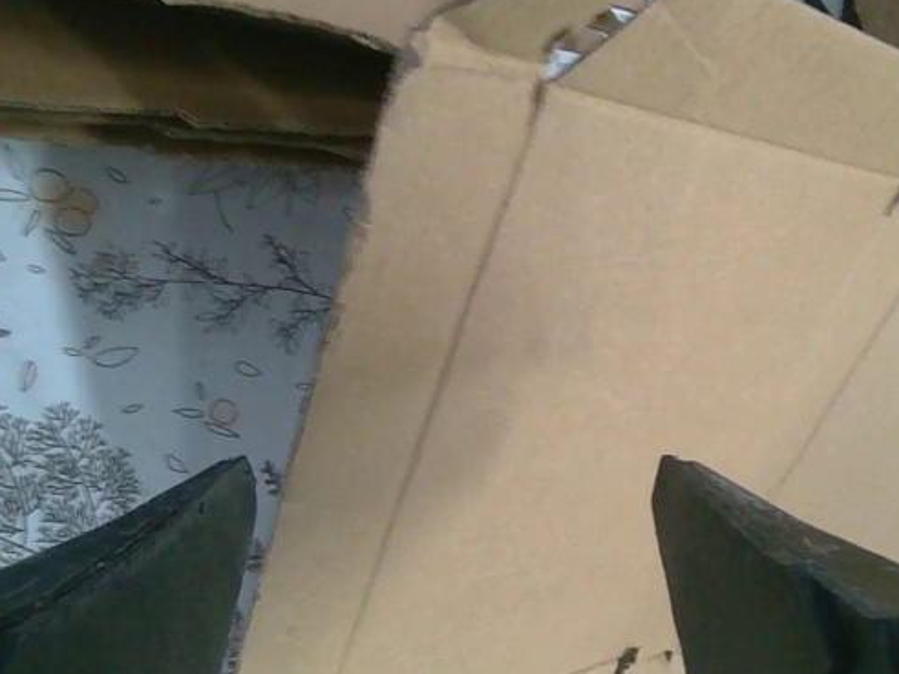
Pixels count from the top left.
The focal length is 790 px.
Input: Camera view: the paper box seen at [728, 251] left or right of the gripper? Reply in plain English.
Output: The answer is right.
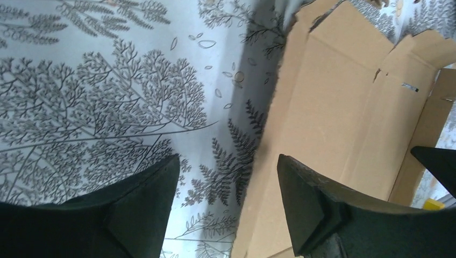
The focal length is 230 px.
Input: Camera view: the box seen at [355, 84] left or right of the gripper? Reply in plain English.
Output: The answer is right.
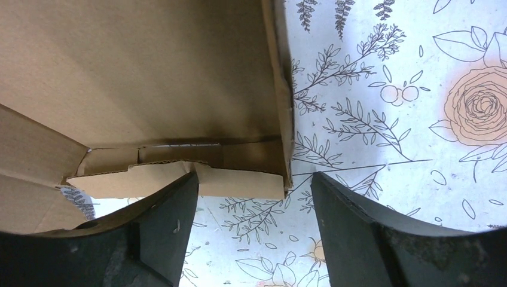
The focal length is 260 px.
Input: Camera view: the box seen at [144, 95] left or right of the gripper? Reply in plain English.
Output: The answer is left.
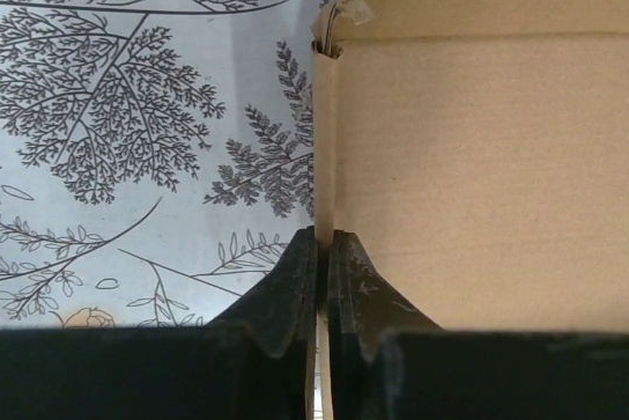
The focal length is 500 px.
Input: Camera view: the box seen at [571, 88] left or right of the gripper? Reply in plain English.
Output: The answer is right.
